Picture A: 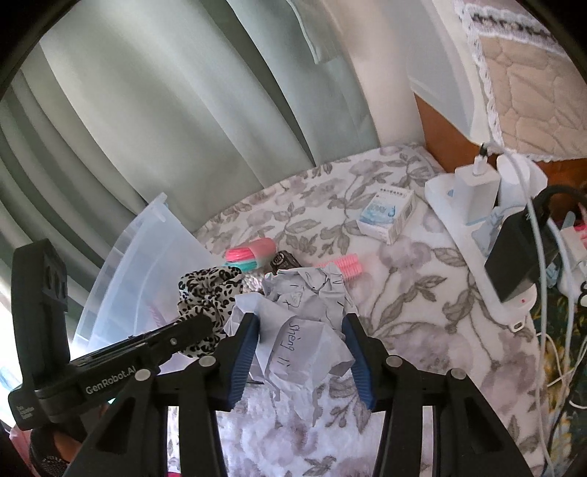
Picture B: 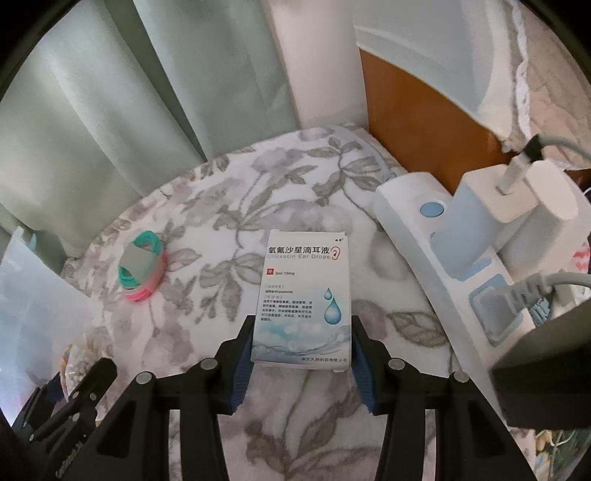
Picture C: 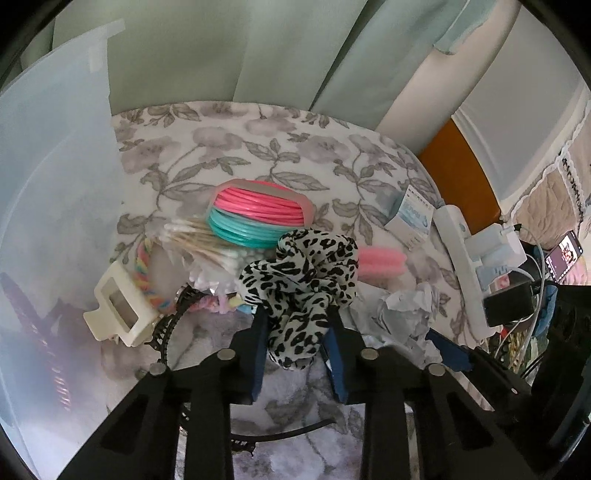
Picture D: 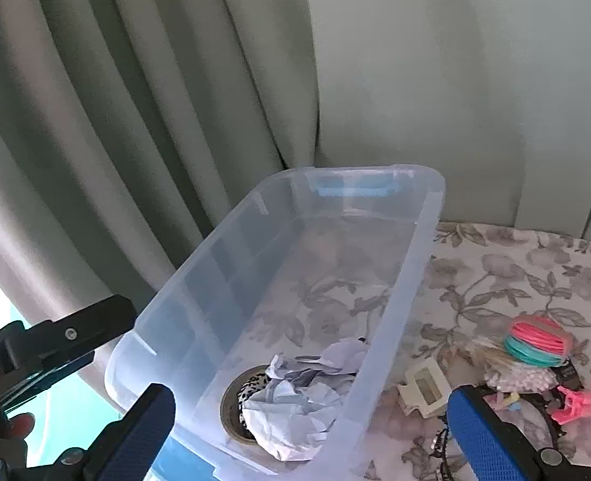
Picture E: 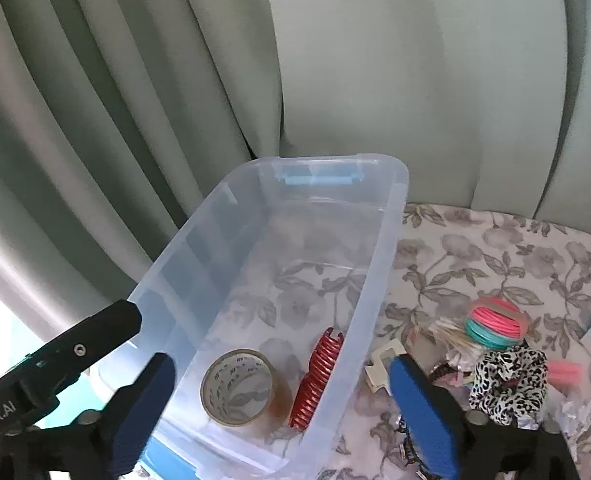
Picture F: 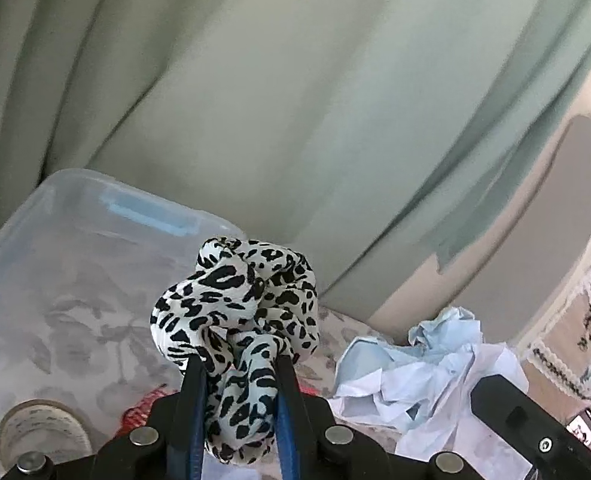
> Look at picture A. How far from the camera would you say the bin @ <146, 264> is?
25.8 cm
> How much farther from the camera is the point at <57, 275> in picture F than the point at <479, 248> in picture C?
17.5 cm
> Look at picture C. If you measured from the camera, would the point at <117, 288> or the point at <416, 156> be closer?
the point at <117, 288>
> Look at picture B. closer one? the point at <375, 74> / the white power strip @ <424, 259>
the white power strip @ <424, 259>
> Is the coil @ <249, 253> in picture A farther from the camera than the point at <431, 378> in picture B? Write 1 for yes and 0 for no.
1
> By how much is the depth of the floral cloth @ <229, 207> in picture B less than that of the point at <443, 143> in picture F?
20.7 cm
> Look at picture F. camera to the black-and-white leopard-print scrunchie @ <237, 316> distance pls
11.2 cm
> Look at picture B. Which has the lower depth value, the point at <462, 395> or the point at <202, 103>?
the point at <462, 395>
